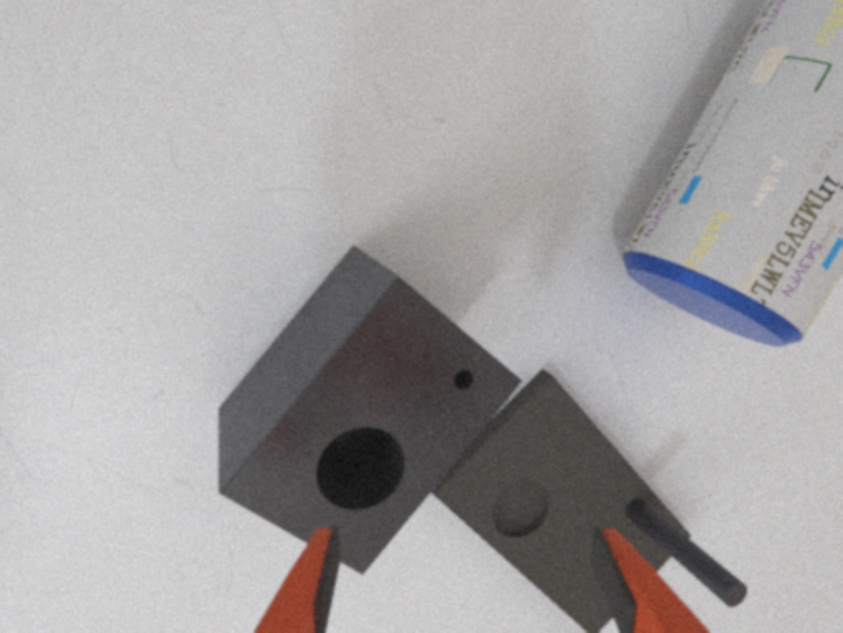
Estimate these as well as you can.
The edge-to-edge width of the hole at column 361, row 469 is 2.5 cm.
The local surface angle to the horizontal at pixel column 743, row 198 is 53°.
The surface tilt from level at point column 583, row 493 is 0°.
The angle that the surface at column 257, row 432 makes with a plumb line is 1°.
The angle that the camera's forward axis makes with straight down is 23°.
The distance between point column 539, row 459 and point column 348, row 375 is 11.7 cm.
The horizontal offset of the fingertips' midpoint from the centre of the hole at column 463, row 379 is 2.9 cm.
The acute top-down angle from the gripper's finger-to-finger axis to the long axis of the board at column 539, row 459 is 48°.
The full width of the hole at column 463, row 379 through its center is 0.6 cm.
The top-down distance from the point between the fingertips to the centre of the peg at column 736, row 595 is 13.1 cm.
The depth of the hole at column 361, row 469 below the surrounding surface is 2.7 cm.
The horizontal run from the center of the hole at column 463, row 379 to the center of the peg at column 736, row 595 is 13.5 cm.
